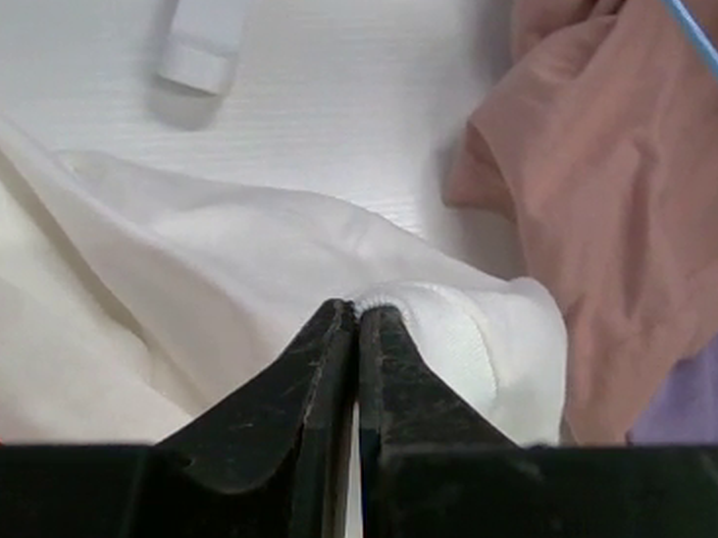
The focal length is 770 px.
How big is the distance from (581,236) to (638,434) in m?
0.10

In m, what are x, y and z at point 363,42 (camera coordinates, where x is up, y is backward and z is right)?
(0.107, -0.358, 0.002)

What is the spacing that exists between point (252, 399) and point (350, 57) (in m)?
0.28

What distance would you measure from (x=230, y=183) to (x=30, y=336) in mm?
103

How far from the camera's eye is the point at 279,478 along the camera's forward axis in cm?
6.7

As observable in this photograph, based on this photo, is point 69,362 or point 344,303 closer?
point 344,303

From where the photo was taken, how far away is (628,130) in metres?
0.31

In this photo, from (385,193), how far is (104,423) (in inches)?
6.23

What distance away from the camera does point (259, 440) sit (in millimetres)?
83

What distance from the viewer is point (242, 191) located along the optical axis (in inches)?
11.40

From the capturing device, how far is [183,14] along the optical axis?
306 mm

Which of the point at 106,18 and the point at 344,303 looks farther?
the point at 106,18

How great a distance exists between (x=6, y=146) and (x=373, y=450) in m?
0.22

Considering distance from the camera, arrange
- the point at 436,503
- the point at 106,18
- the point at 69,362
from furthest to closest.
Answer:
the point at 106,18, the point at 69,362, the point at 436,503

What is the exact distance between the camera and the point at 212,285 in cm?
23.0

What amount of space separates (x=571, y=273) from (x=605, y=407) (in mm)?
55

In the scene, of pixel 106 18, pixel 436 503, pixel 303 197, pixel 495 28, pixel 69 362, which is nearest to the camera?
pixel 436 503

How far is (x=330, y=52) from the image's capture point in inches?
13.76

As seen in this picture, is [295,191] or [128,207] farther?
[295,191]

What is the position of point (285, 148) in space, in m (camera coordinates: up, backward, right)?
(0.051, -0.326, -0.031)

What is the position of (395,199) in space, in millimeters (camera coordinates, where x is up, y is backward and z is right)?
(31, -338, 16)

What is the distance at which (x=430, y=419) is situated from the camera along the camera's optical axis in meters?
0.09

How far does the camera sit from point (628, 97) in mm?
318
